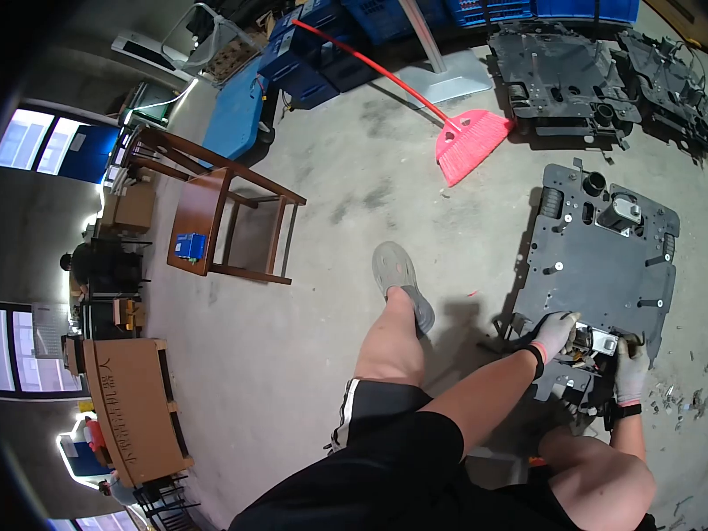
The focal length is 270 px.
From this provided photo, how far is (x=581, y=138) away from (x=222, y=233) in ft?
5.486

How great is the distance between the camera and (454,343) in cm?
72.9

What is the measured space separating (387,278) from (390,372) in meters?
0.422

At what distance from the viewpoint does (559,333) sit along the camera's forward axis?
39.1 cm

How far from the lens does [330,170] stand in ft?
3.453

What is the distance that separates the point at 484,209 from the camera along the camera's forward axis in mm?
735

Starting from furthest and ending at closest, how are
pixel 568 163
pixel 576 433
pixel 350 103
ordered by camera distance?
pixel 350 103
pixel 568 163
pixel 576 433

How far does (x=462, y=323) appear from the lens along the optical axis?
729 millimetres

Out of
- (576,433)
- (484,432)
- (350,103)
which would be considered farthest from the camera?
(350,103)

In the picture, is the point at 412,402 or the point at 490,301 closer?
the point at 412,402

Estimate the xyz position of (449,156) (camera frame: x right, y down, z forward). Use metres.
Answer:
(0.283, -0.341, 0.755)

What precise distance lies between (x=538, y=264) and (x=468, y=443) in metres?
0.427

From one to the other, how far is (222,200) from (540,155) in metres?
0.990

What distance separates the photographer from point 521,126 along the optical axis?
23.18 inches

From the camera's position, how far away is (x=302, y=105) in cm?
112.9

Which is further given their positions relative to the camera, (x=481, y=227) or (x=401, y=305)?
(x=481, y=227)

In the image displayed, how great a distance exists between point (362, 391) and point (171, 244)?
1.001m

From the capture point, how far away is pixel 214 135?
4.044 ft

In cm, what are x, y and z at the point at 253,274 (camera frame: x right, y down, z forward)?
(-39.9, 3.1, 102.2)

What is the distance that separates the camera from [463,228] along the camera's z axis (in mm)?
764

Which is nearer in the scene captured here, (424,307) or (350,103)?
(424,307)

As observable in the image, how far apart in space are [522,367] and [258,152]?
4.628ft

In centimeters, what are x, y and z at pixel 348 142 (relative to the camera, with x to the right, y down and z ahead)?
(-3.4, -49.9, 102.6)
